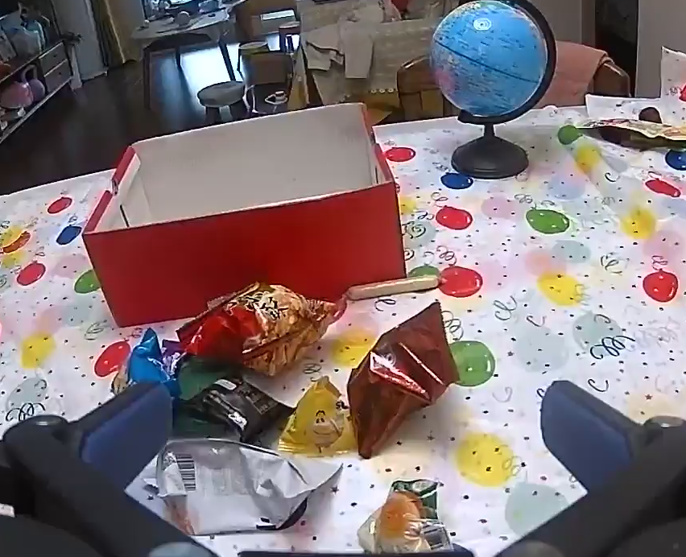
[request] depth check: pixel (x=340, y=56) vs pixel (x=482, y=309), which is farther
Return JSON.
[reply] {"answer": "pixel (x=340, y=56)"}
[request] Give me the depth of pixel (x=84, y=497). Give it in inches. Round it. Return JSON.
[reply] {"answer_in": 3}
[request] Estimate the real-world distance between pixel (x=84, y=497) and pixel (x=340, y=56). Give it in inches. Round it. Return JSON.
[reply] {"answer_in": 88}
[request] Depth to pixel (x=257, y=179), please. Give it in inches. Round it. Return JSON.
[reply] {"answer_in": 28}
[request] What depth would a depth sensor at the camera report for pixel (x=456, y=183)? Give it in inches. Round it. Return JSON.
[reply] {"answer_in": 28}
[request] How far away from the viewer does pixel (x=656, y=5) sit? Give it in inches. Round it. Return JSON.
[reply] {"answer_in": 45}
